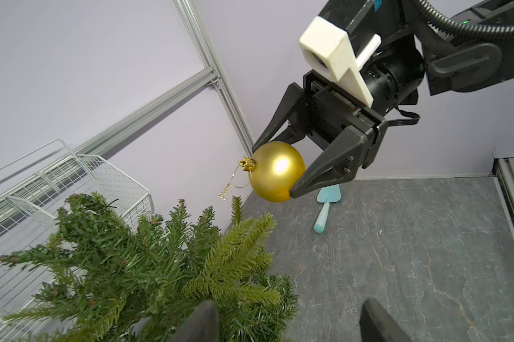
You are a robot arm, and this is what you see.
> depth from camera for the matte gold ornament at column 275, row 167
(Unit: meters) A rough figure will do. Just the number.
0.21
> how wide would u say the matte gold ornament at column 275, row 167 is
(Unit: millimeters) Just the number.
53
